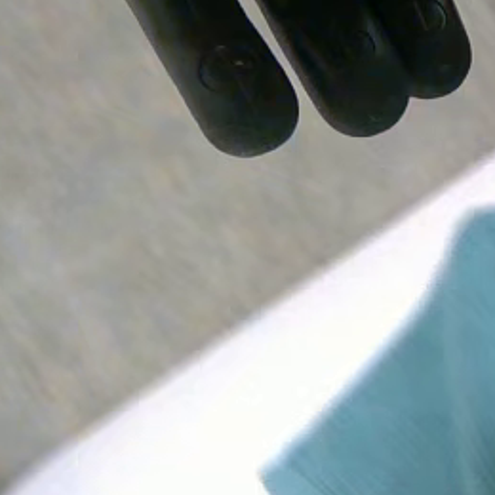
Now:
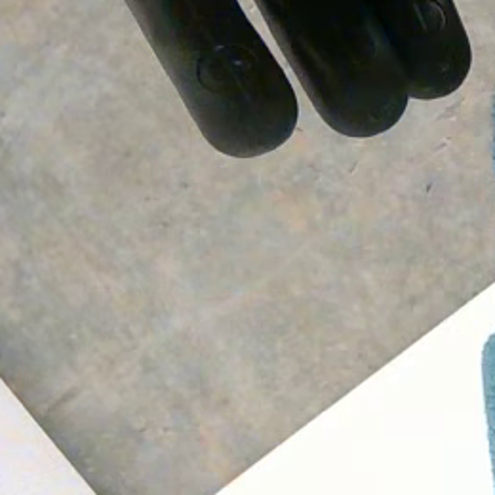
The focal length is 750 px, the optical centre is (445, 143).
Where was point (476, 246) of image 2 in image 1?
[343, 210]
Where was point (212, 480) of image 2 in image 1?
[58, 436]
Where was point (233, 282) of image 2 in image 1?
[89, 239]
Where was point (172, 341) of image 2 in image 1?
[21, 297]
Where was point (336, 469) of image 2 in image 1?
[188, 426]
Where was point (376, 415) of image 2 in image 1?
[231, 375]
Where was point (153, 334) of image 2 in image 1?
[0, 289]
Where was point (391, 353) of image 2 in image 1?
[250, 313]
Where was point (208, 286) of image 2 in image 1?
[62, 242]
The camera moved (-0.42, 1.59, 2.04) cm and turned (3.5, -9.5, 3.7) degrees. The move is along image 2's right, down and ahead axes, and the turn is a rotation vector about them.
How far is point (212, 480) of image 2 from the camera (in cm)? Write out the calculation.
Match in image 1: (58, 436)
Lens distortion: small
With the camera's turn undone = (58, 436) rotated by (-3.5, 9.5, -3.7) degrees = (216, 488)
Disparity in y = 488 − 480 = 8 px, too small to triangulate
Depth by eye ≈ 61.2 cm
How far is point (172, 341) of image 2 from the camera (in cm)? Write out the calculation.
Match in image 1: (21, 297)
Lens distortion: too large to triangulate
Depth by eye ≈ 60.6 cm
